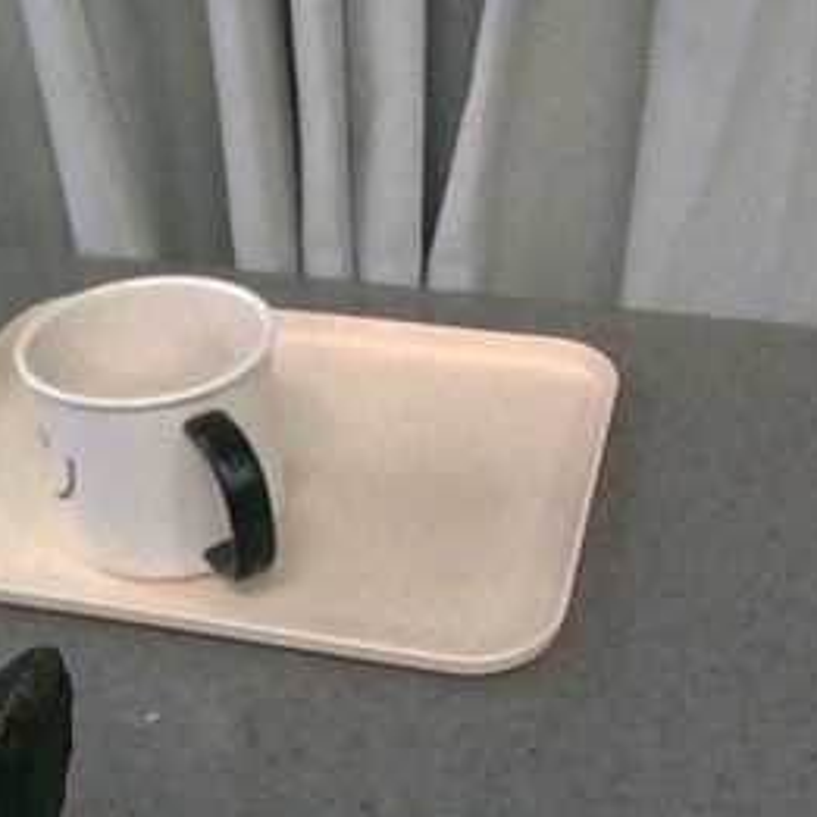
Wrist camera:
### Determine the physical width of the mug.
8.1 centimetres.

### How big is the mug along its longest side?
11.8 centimetres.

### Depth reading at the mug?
50.3 centimetres.

